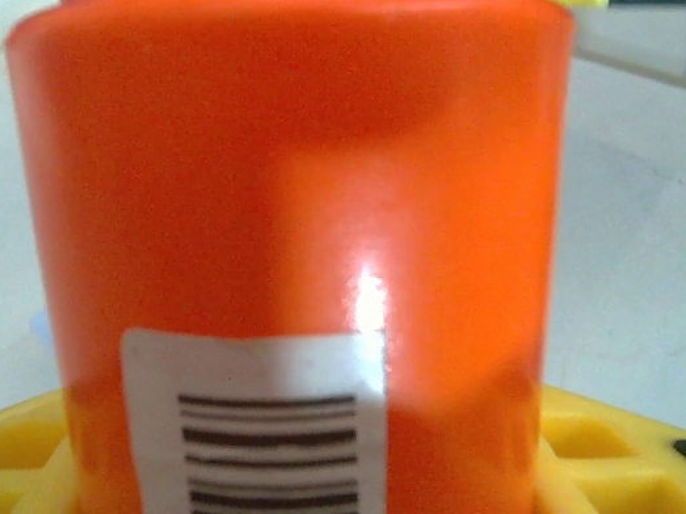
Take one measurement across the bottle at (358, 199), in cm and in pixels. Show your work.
Actual size ~ 5.8 cm
Edges: (30, 199), (555, 199)
Size in pixels = 555 - 30 = 525 px
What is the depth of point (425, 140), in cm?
4.7
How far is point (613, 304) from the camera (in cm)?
32.2
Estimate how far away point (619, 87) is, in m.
0.556
